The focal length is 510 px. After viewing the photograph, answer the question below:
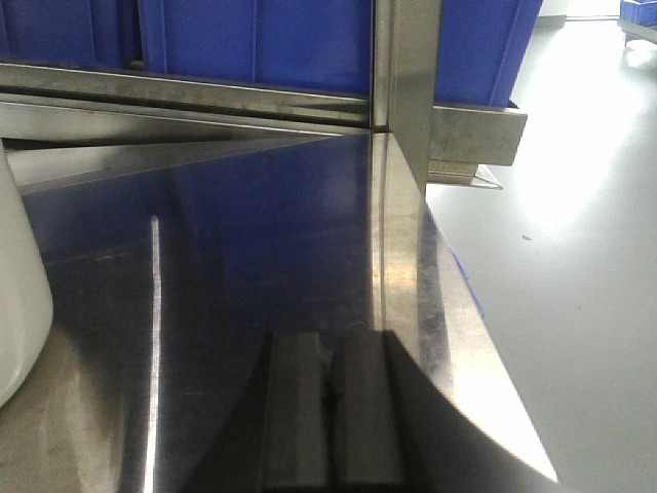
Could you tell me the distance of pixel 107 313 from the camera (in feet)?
0.998

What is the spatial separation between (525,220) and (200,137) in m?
1.555

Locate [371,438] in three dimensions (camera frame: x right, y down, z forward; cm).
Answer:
(0.7, 3.4, 8.3)

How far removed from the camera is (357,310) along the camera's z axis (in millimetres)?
304

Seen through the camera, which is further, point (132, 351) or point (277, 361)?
point (132, 351)

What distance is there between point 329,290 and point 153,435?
5.23 inches

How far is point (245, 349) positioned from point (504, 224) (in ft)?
5.573

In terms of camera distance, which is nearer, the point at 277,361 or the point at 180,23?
the point at 277,361

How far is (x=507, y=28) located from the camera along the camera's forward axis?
1.889 feet

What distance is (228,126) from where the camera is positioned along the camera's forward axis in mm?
567

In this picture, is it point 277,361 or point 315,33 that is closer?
point 277,361

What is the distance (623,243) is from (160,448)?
1864mm

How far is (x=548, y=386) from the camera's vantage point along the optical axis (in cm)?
124.1

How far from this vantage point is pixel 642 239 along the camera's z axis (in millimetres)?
1770

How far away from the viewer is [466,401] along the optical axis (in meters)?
0.242

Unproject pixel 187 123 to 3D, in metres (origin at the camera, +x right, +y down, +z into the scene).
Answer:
(-0.154, -0.117, 0.559)

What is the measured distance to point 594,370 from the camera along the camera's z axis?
4.192ft
